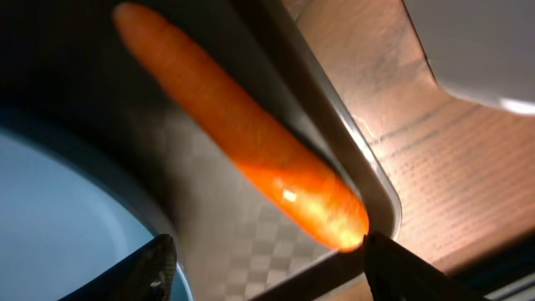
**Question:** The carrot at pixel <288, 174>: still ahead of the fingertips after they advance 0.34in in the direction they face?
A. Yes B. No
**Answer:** A

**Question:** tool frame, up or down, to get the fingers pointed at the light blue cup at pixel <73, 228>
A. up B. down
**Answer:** B

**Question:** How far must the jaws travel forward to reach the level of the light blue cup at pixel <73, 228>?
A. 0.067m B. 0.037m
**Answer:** B

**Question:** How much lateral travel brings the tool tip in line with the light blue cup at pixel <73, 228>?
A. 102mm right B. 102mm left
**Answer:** B

